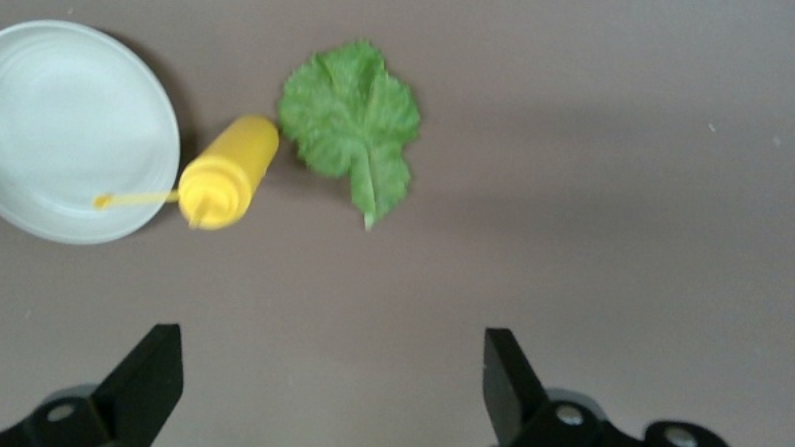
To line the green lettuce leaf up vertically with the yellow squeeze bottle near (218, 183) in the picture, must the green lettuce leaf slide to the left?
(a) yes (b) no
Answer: (a) yes
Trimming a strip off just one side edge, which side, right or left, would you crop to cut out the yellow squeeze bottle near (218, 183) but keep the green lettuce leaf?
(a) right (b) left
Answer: (b) left
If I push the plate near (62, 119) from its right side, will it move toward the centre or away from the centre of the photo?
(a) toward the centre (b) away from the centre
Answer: (b) away from the centre
